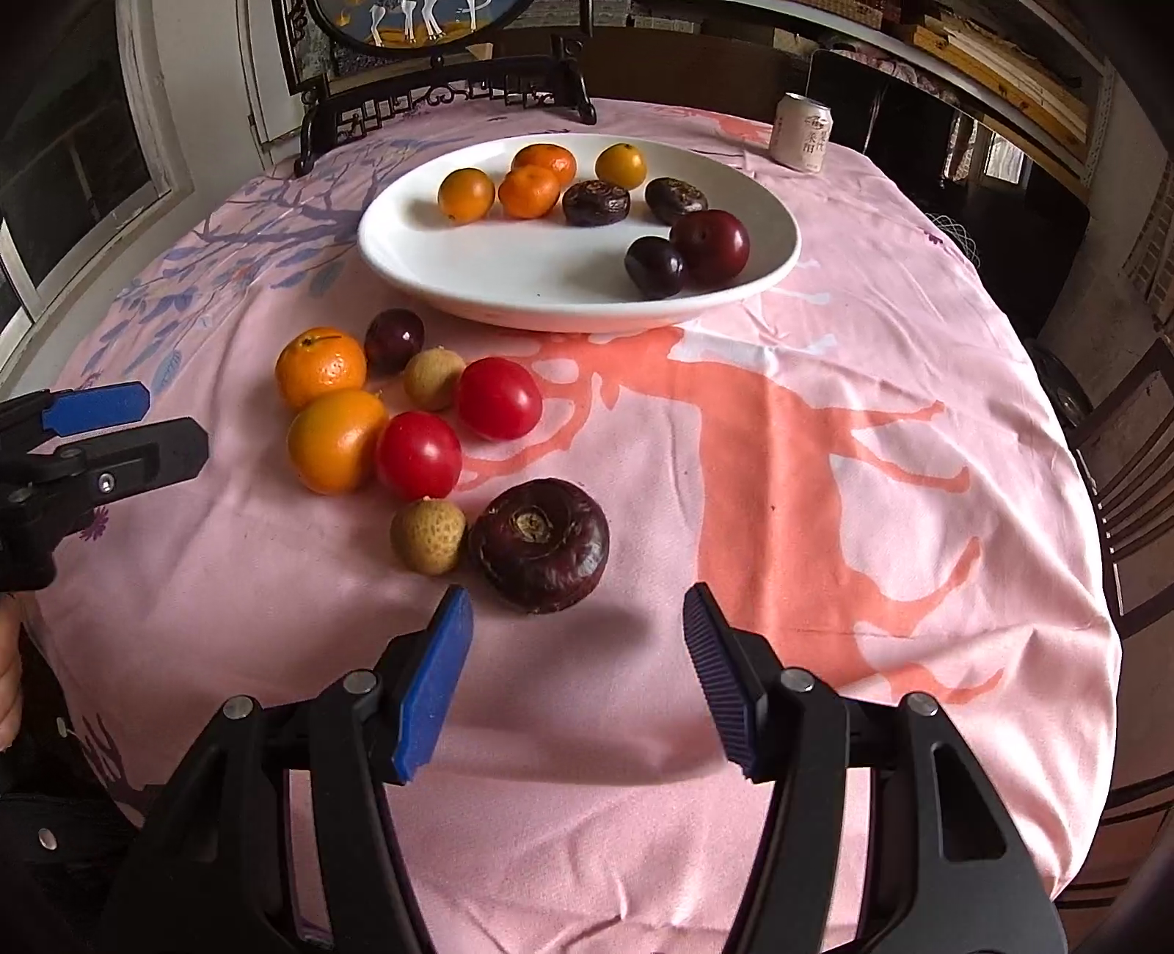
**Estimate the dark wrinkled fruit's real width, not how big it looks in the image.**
Approximately 3.8 centimeters.

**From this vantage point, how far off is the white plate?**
Approximately 20.8 centimeters.

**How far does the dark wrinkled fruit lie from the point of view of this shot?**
Approximately 12.4 centimeters.

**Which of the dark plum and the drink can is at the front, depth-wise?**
The dark plum.

